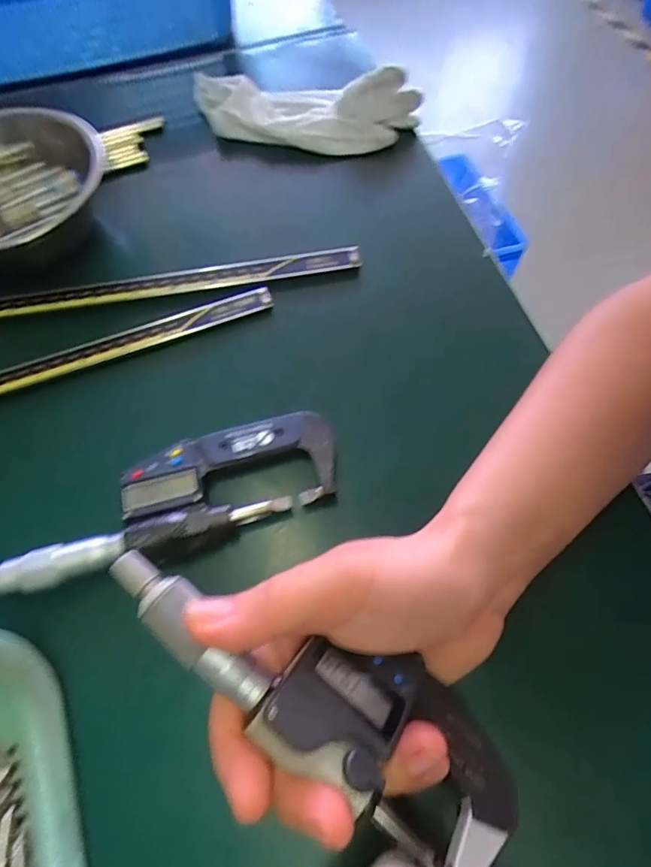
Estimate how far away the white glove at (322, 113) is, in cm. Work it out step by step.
Opposite edges: (197, 108), (422, 98)
Actual size ≈ 17.8 cm
Apparent size = √((422 − 197)² + (108 − 98)²) = 225 px
Focal length ≈ 490 px
Distance from the camera = focal length × actual size ÷ apparent size = 490 × 17.8 ÷ 225 = 38.8 cm
